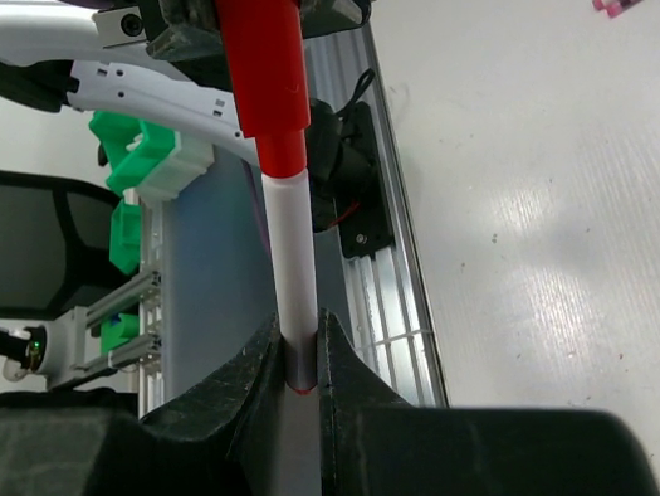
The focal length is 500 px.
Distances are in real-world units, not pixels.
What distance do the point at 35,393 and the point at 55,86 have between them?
2.792ft

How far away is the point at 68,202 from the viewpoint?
4.648ft

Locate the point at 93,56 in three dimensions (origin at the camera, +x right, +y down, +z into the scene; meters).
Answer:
(-0.158, -0.128, 0.327)

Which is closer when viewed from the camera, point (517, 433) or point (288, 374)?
point (517, 433)

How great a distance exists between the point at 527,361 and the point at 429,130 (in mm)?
277

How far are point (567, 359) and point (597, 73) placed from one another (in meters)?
0.259

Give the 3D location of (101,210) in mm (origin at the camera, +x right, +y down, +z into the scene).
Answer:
(-687, -111, 1466)

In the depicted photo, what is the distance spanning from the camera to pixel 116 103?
16.70 inches

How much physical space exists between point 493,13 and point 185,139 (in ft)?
1.624

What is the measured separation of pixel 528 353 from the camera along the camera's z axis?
17.36 inches

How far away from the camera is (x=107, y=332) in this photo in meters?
0.989

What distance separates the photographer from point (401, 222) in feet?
1.841

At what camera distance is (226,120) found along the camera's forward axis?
460mm

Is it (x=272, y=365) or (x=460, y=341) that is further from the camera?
(x=460, y=341)

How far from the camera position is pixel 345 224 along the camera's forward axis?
0.607 m

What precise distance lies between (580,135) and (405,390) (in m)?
0.298

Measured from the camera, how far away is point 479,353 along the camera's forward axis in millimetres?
472

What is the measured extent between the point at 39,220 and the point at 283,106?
1.506 metres

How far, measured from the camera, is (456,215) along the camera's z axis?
20.54 inches

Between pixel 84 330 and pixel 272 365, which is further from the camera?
pixel 84 330

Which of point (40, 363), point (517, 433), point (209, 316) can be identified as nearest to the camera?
point (517, 433)

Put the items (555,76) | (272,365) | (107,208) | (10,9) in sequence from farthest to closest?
(107,208) > (555,76) > (10,9) > (272,365)

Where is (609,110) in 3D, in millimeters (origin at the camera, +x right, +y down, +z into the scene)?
(247, -122, 441)
